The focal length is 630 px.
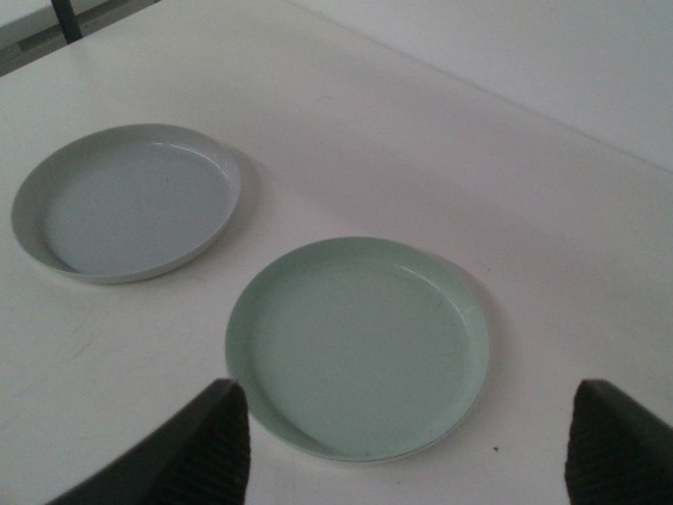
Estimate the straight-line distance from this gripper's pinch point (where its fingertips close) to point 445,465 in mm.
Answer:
302

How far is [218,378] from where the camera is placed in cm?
44.6

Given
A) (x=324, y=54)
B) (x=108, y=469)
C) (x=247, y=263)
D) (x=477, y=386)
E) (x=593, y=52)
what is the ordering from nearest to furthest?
1. (x=108, y=469)
2. (x=477, y=386)
3. (x=247, y=263)
4. (x=593, y=52)
5. (x=324, y=54)

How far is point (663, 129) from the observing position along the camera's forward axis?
55.9 centimetres

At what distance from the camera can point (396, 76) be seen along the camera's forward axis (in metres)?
0.67

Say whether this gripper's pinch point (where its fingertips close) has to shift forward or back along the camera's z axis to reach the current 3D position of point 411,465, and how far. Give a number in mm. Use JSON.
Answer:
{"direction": "forward", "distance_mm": 280}

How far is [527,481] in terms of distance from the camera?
0.39 meters

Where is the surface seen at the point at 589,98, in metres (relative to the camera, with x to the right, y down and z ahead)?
(0.240, -0.146, 0.592)

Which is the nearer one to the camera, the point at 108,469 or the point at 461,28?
the point at 108,469

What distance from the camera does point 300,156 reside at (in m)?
0.59

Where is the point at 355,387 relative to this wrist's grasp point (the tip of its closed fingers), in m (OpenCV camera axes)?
(-0.001, 0.060, 0.315)

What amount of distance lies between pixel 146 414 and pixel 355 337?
0.493 ft

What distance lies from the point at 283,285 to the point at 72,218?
20.2cm

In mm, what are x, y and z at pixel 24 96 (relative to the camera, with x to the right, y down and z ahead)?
(-321, -161, 675)

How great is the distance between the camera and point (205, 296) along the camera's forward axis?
49.3cm

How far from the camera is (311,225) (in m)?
0.54

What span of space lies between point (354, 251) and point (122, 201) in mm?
213

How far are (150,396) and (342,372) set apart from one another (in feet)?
0.43

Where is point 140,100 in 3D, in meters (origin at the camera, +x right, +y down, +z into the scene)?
(-0.199, -0.155, 0.661)

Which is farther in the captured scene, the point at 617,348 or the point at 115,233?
the point at 115,233

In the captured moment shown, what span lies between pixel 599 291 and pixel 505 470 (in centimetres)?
17.0

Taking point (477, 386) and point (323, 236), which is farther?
point (323, 236)

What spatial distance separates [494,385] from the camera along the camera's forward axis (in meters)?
0.43

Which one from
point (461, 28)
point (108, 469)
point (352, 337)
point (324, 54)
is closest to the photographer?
point (108, 469)

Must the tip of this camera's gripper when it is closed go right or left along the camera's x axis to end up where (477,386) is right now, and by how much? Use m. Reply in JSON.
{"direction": "right", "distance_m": 0.081}

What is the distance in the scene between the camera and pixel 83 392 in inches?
17.48

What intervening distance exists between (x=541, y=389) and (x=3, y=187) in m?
0.49
